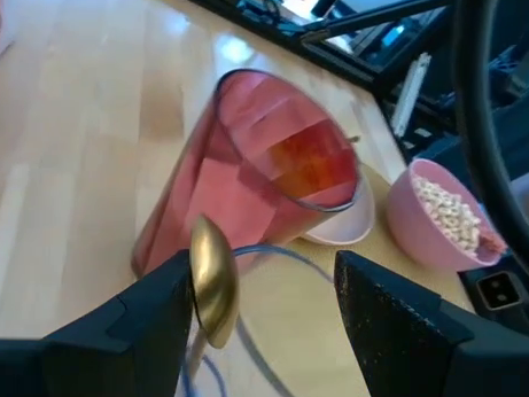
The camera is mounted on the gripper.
From the camera's view, to reach the bowl at pixel (421, 240), which way must the gold spoon at pixel (222, 303) travel horizontally? right
With respect to the gold spoon at pixel (222, 303), where is the bowl at pixel (421, 240) in depth from the camera: closer or farther? farther
